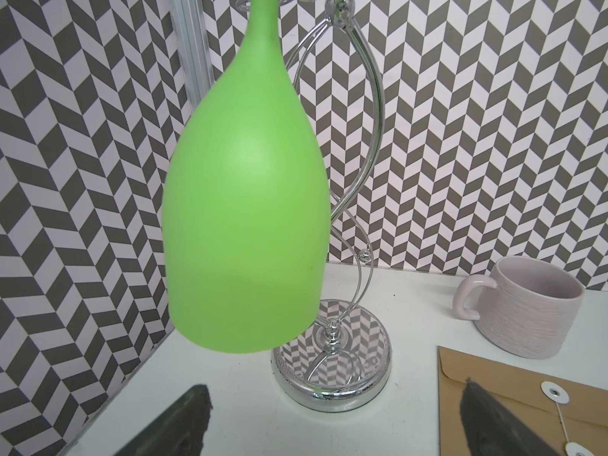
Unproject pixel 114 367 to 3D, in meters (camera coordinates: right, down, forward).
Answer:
(-0.250, 0.174, 0.342)

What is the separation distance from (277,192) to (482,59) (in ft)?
1.366

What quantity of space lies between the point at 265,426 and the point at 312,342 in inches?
3.79

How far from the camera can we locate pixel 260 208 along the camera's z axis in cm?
10.1

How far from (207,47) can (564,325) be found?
23.29 inches

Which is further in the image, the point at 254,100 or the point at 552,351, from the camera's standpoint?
the point at 552,351

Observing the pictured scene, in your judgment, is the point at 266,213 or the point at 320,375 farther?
the point at 320,375

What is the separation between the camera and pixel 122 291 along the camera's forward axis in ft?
1.146

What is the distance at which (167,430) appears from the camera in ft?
0.231

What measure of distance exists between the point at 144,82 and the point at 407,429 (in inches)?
19.36

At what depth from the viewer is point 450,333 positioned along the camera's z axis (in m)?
0.339

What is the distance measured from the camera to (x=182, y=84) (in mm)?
422

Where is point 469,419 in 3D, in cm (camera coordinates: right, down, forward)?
(5.6, 6.0, 8.0)

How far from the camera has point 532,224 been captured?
41.8cm

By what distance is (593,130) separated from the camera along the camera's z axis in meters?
0.351

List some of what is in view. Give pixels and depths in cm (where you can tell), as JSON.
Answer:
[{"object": "pale mug", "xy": [526, 312], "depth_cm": 28.4}, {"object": "green wine glass", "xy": [247, 198]}, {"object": "chrome rack", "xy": [332, 379], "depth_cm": 27.0}]

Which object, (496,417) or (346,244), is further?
(346,244)

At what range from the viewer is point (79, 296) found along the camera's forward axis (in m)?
0.300
